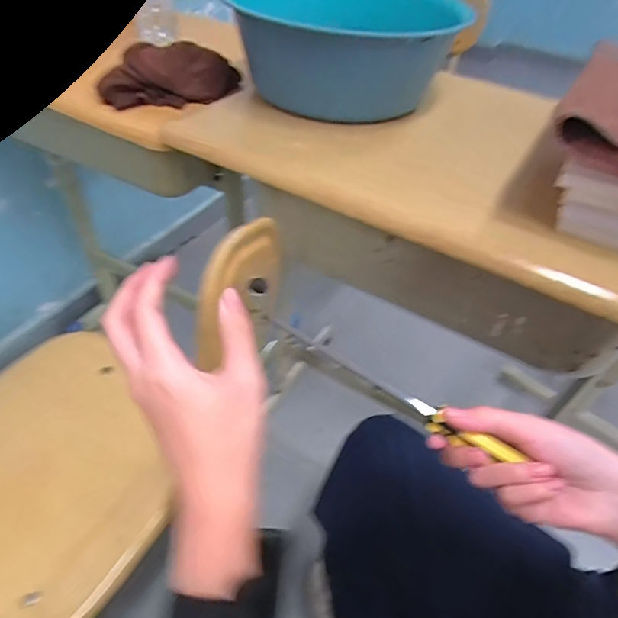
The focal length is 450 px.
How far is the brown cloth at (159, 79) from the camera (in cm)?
54.7
